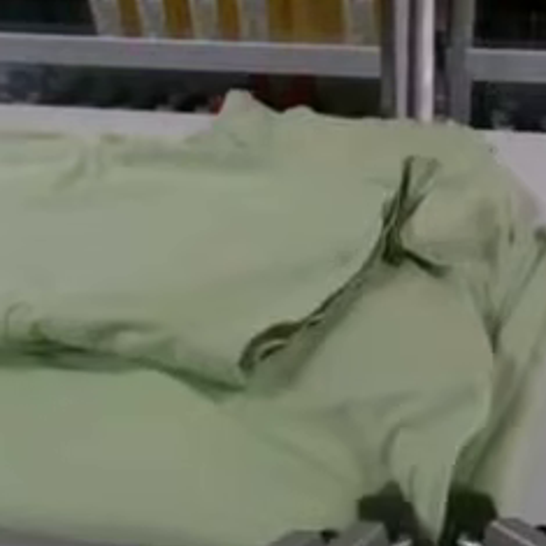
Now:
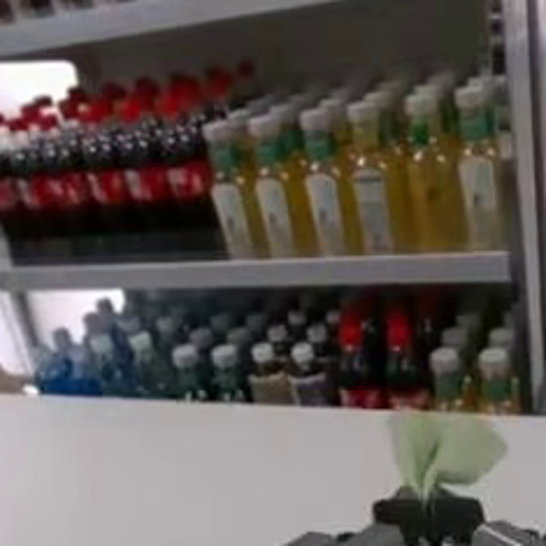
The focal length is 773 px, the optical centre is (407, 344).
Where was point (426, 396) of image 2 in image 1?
hidden
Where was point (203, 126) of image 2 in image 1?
out of view
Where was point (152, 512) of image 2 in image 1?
[58, 180]
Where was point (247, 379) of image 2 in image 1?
hidden
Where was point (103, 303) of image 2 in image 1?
out of view
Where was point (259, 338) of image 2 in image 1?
hidden
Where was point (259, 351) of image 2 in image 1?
hidden
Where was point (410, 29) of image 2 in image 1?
out of view
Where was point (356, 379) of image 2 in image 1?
hidden
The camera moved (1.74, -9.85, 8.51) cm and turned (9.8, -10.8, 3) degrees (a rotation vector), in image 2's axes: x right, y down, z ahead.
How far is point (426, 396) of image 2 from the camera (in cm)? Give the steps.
In image 1: hidden, so can't triangulate
Depth ≈ 108.0 cm
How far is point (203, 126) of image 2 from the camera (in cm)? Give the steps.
In image 1: out of view, so can't triangulate
Depth ≈ 105.6 cm
